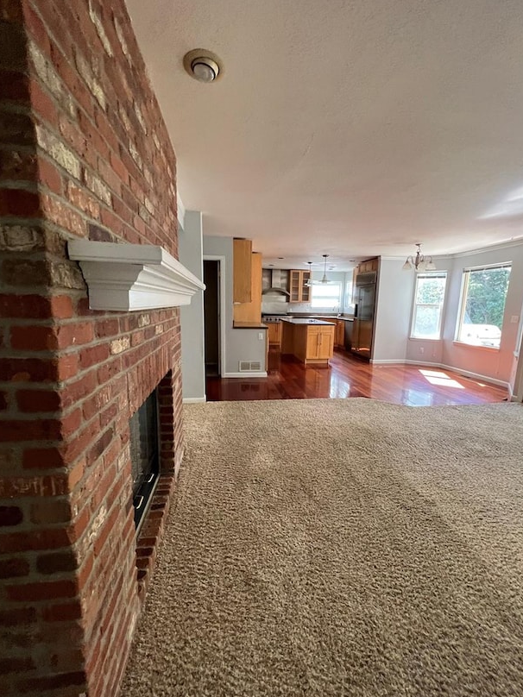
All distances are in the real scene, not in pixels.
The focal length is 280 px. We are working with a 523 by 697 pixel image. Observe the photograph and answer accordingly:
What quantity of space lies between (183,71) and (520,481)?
3.39 metres

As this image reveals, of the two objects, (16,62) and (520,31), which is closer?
(16,62)

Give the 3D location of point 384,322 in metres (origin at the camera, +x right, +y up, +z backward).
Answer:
(2.79, 0.58, -6.39)

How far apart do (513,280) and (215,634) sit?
236 inches

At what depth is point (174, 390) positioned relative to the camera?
2.05 metres

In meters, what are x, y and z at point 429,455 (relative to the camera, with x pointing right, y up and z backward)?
(1.48, -0.95, -2.46)

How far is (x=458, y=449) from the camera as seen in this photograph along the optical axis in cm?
258

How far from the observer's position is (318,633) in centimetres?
112

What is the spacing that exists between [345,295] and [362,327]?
2.69 m

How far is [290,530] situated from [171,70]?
8.06 feet

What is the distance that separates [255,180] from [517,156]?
197 cm

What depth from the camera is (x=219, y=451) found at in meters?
2.47

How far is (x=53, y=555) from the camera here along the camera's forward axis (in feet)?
2.26

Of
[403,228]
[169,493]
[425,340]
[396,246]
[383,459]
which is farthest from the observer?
[425,340]

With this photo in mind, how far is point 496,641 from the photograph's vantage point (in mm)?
1105

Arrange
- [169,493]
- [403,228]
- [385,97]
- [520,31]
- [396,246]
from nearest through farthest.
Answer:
[520,31], [385,97], [169,493], [403,228], [396,246]

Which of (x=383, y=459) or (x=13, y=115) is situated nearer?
(x=13, y=115)

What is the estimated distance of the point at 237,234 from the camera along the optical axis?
14.9ft

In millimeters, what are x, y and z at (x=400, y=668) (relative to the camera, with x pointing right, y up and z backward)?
(514, -1179, -1016)

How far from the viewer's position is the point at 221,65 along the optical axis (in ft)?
4.37

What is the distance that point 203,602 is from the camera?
4.07 feet

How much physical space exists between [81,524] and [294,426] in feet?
8.01

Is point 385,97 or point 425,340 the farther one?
point 425,340
